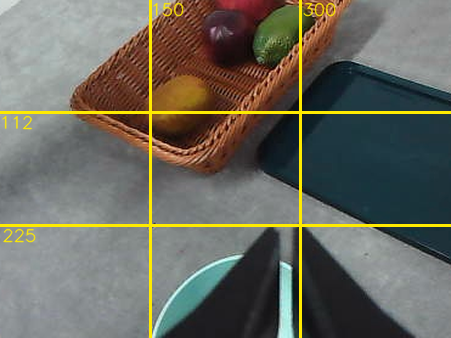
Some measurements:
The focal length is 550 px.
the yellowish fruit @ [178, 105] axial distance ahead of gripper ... 15.7 inches
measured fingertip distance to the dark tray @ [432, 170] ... 15.2 inches
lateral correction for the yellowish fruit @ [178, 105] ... Left
